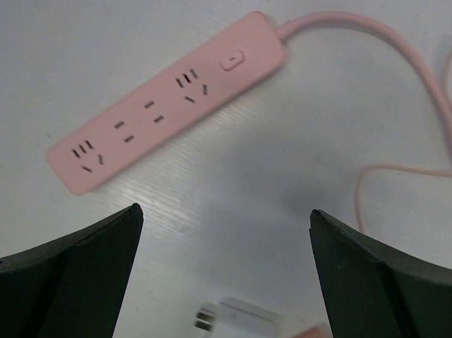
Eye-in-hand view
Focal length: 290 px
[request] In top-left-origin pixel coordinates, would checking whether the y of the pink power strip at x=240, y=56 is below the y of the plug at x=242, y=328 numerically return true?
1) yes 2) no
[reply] 1
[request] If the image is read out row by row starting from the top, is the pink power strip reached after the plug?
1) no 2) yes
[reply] 1
